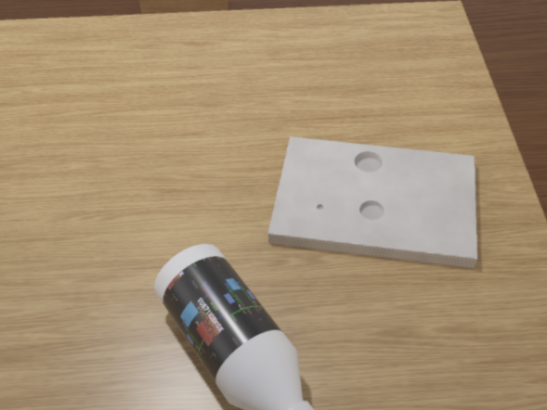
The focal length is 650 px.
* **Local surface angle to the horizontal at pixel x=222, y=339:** 28 degrees
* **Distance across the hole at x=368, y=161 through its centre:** 28 millimetres
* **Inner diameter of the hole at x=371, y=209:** 23 millimetres
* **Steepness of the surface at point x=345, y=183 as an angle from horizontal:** 0 degrees
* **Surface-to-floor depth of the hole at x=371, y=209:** 6 millimetres
